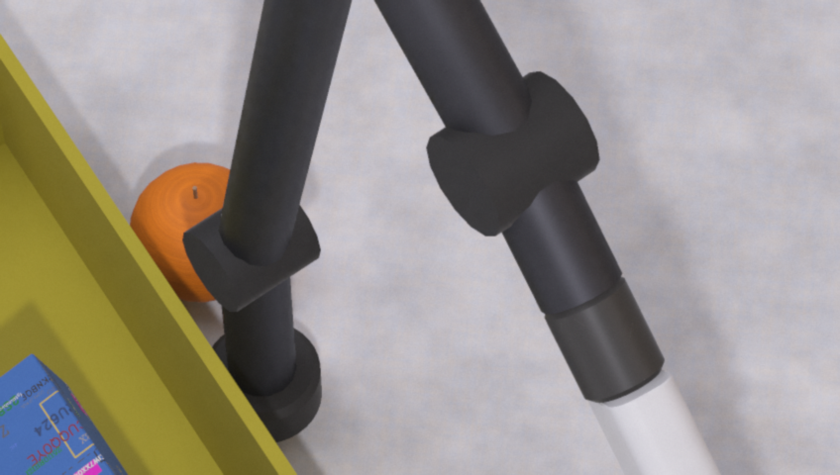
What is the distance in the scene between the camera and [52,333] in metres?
1.96

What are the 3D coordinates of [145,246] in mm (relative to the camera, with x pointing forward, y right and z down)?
(1924, -162, 6)

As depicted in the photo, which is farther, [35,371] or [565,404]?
[565,404]

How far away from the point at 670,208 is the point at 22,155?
39.8 centimetres

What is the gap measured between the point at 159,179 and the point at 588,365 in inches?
21.80

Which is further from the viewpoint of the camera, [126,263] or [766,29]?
[766,29]

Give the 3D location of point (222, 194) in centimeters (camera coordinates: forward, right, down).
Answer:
(192.2, -11.6, -2.5)

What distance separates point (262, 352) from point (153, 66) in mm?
284

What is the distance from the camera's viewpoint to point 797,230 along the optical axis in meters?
2.00

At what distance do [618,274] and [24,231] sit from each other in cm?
64.3

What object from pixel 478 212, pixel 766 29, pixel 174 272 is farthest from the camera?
pixel 766 29

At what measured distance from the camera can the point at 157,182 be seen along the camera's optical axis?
193.5 centimetres

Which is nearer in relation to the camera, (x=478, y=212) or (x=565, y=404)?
(x=478, y=212)

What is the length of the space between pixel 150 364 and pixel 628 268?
0.968 feet

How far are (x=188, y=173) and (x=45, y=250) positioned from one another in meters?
0.12

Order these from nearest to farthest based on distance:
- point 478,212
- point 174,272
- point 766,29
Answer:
point 478,212 < point 174,272 < point 766,29

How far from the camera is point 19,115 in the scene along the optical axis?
1948mm

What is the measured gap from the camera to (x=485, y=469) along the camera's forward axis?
190.9 cm

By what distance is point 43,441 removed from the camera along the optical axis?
5.761 ft

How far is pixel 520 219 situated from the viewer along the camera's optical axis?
1.43m

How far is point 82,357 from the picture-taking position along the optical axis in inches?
76.64

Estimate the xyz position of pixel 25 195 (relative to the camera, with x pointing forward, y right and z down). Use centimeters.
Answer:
(200.8, -24.3, -2.6)

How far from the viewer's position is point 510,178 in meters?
1.41
